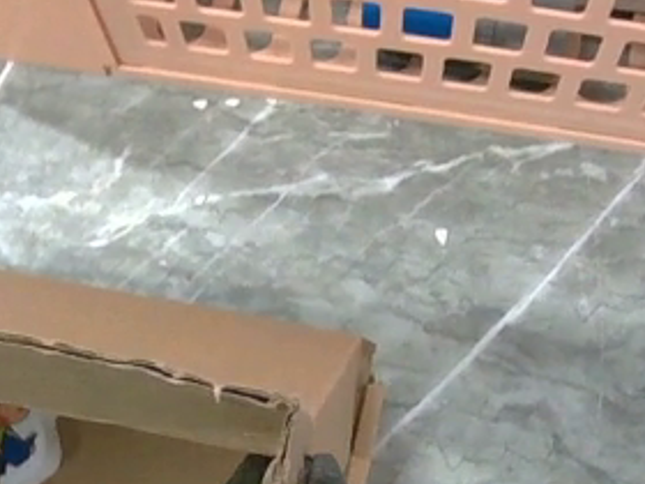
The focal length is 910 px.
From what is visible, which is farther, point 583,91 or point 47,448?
point 583,91

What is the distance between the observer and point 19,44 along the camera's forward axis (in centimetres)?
31.4

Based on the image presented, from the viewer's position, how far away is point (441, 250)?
0.29 metres

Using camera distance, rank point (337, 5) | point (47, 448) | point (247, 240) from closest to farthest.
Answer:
point (47, 448), point (337, 5), point (247, 240)

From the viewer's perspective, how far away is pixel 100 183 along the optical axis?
0.30m

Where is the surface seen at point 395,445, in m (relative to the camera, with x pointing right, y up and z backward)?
(0.022, -0.061, -0.265)

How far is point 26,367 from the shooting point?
0.14m

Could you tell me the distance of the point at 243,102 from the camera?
1.031ft

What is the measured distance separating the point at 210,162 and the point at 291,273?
4.8 centimetres

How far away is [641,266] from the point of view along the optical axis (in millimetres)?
285

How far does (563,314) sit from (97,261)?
0.487 feet

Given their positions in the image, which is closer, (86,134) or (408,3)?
(408,3)

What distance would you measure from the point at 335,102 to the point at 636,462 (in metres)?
0.15

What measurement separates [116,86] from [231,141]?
46 millimetres

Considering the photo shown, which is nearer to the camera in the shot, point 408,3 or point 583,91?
point 408,3

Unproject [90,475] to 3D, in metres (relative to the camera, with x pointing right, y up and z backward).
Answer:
(-0.066, -0.066, -0.252)

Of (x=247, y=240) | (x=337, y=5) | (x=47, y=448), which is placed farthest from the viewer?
(x=247, y=240)

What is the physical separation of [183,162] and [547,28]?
0.404ft

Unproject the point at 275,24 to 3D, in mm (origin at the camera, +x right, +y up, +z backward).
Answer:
(-14, 64, -278)

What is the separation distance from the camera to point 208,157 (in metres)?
0.31

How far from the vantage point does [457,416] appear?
0.881ft

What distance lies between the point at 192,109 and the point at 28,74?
0.06 meters

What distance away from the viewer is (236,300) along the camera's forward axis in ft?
0.95
